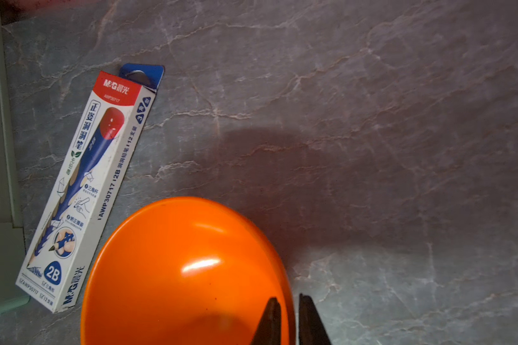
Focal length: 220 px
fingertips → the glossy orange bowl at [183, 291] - 3 inches
